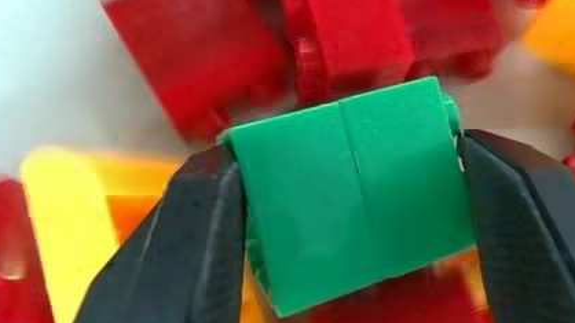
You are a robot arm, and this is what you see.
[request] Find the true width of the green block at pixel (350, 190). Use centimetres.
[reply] 3.8 cm
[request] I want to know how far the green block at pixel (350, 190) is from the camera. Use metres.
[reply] 0.092 m
